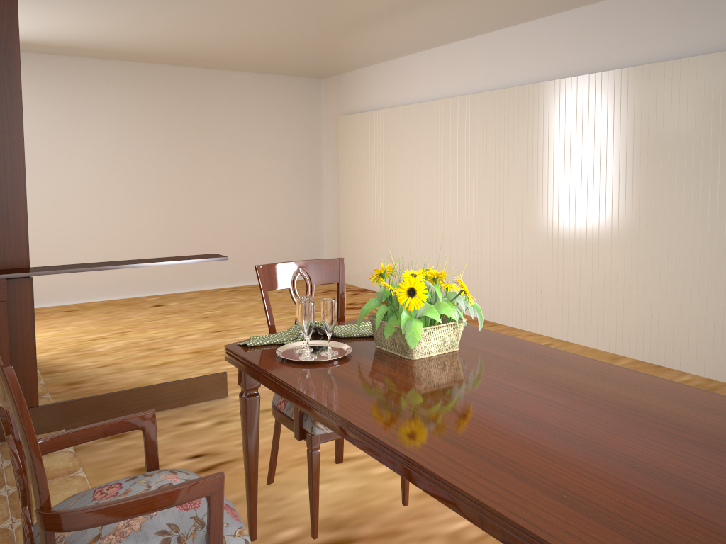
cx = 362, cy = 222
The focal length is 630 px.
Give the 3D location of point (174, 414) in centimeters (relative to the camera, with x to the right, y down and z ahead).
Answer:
(-99, 101, 329)

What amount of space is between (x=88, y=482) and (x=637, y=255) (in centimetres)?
346

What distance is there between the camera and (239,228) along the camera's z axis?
722cm

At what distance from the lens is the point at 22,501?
3.64ft

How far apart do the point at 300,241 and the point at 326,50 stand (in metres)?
2.54

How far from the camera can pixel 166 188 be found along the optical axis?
6736 millimetres

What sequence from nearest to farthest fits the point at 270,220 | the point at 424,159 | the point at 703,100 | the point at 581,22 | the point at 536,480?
1. the point at 536,480
2. the point at 703,100
3. the point at 581,22
4. the point at 424,159
5. the point at 270,220

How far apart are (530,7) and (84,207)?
15.1ft

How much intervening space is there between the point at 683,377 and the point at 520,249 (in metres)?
1.56

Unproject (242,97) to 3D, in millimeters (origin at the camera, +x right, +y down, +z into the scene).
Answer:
(-1371, -1422, 7150)

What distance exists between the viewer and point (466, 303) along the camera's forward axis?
172cm

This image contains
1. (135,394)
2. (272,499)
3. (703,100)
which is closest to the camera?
(272,499)

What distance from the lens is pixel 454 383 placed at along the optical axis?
1420 millimetres

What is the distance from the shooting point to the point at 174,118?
22.1ft

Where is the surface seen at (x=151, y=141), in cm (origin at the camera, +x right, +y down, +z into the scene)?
(-224, -85, 662)

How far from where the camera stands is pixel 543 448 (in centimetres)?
108

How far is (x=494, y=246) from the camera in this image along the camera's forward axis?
17.3 feet

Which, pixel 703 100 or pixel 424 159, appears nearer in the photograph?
pixel 703 100

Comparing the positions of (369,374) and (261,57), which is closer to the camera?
(369,374)

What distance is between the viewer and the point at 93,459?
277cm

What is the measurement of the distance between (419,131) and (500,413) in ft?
16.3

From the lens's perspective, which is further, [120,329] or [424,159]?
[424,159]

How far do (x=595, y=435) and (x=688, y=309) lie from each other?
3.19 m
